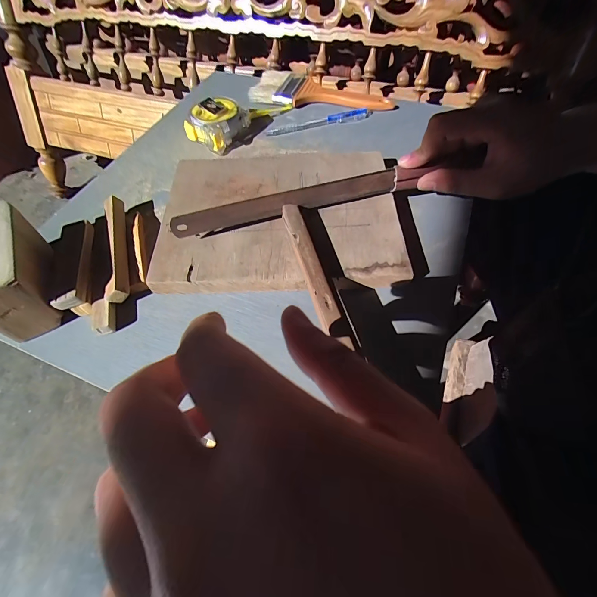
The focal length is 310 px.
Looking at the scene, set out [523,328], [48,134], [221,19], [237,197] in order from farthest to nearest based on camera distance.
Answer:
[48,134]
[221,19]
[523,328]
[237,197]

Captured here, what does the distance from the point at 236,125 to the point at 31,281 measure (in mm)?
271

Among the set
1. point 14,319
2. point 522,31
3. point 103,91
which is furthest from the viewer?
point 103,91

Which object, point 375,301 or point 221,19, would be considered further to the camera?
point 221,19

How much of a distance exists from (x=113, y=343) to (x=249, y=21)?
74.4cm

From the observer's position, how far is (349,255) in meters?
0.26

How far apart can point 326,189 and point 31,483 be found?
2.765 feet

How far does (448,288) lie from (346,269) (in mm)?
89

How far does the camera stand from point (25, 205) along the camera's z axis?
1.08 m

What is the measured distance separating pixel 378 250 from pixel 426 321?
2.76 inches

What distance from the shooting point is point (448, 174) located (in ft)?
0.90

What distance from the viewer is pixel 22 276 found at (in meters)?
0.22

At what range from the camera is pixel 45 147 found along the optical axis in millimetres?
1002

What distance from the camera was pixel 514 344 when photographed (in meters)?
0.37

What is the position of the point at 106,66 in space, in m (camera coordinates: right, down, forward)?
(-0.545, -0.660, 0.888)

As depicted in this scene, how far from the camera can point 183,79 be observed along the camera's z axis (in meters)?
0.85

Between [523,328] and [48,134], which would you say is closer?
[523,328]

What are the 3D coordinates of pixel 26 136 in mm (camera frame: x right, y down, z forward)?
(-865, -515, 996)

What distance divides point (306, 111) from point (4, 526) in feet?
3.04

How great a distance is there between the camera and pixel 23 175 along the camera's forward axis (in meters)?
1.20

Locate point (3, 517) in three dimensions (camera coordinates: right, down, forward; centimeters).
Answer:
(-58.6, 43.4, 62.0)

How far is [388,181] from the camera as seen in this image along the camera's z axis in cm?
28.3

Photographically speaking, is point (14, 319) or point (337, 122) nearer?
point (14, 319)
